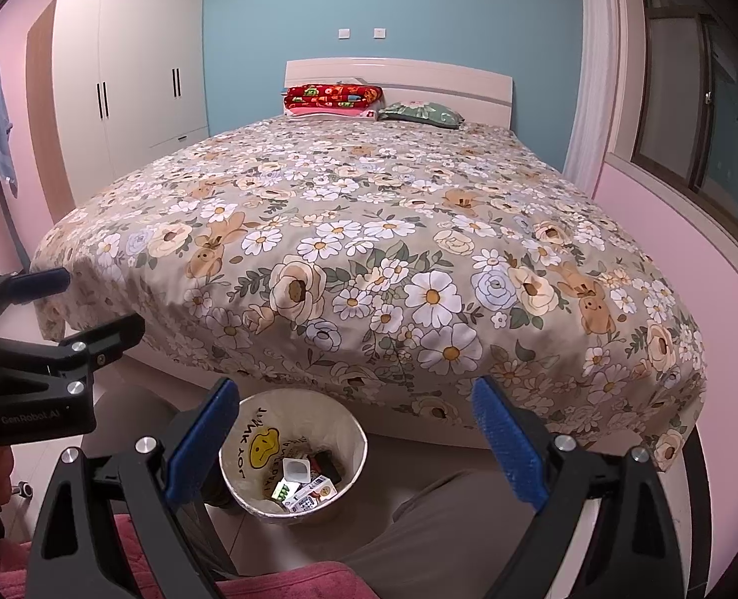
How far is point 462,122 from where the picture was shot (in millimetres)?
1803

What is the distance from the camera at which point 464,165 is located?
89.5cm

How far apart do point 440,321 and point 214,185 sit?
0.641m

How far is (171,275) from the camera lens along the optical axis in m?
0.417

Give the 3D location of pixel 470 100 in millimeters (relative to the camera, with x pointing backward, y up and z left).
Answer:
(-1814, 1452, -767)

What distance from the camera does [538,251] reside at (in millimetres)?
465

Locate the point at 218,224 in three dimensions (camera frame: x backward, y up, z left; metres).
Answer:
(-0.496, 0.137, 0.272)

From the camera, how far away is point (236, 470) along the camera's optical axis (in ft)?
1.488

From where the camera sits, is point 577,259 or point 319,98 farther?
point 319,98

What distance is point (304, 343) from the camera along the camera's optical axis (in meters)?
0.419

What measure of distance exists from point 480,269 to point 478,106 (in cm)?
209.0

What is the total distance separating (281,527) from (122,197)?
103.2 centimetres

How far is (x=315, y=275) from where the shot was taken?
15.81 inches

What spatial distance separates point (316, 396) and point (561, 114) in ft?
8.347

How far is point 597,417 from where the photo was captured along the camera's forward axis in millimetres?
391

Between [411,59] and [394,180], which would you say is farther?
[411,59]

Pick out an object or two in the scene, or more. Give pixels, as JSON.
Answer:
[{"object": "pink cushion", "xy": [282, 590]}, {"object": "white wardrobe", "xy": [127, 92]}]

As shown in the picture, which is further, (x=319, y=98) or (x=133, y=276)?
(x=319, y=98)
